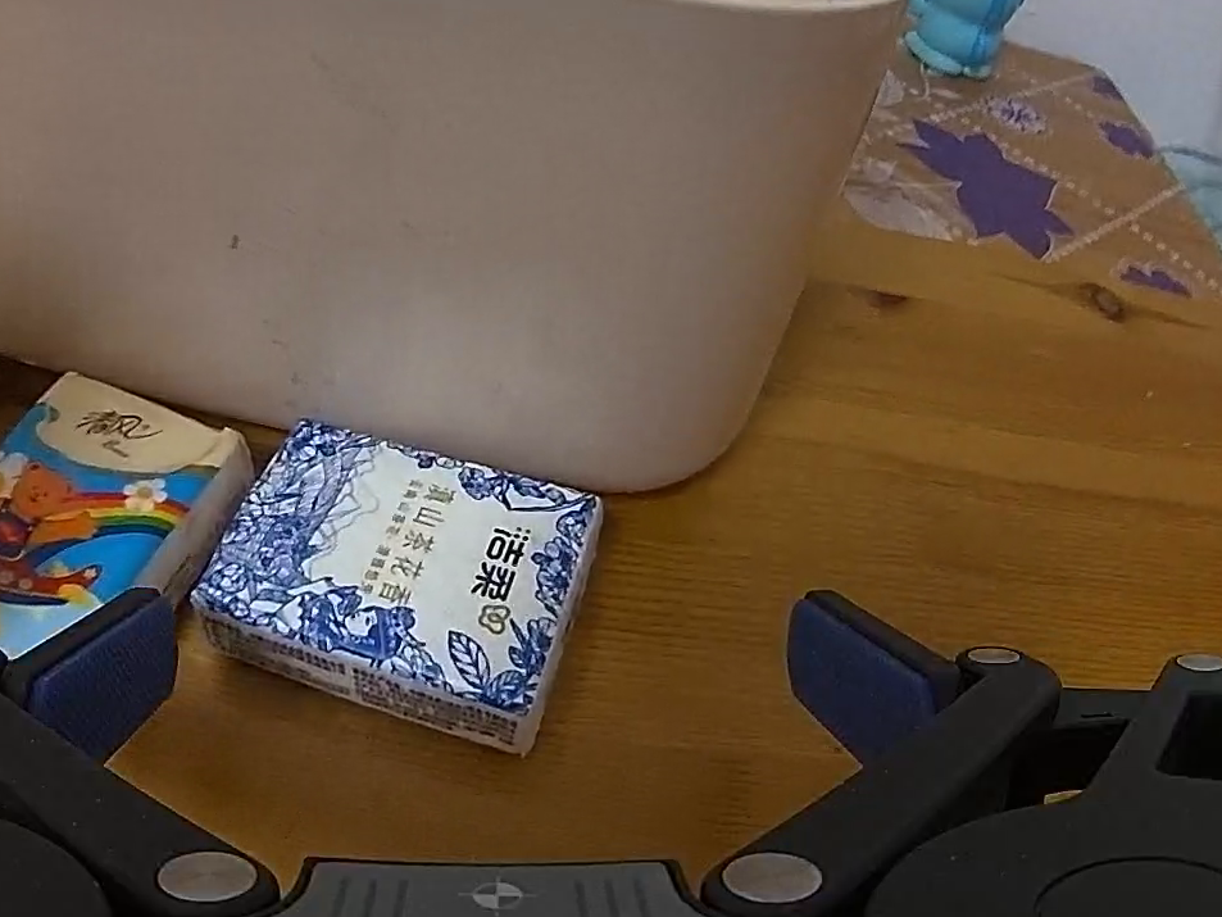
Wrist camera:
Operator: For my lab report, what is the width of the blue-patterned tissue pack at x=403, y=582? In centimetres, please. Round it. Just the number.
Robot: 6
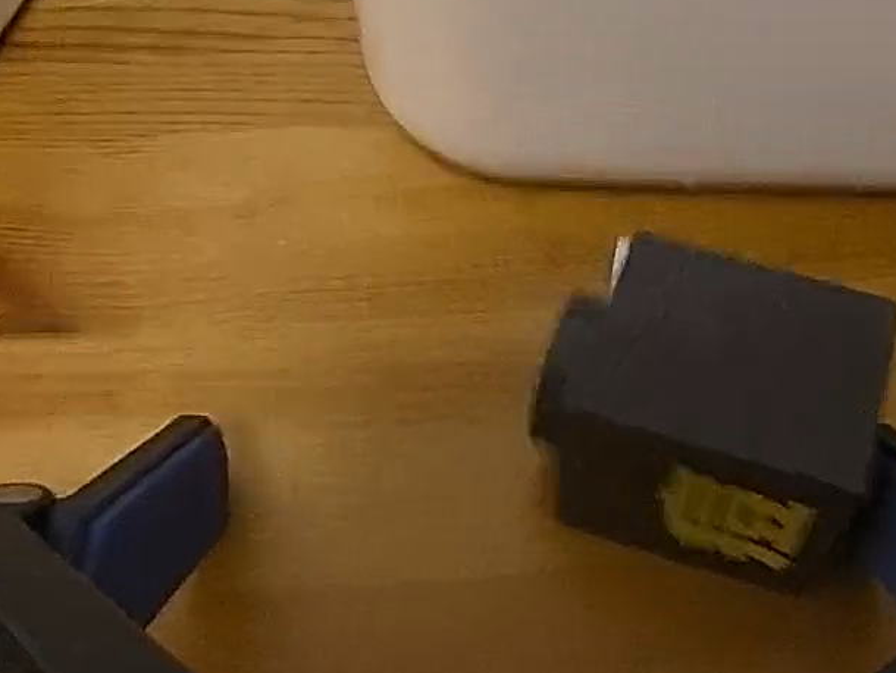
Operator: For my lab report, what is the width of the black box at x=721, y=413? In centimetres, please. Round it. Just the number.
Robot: 4
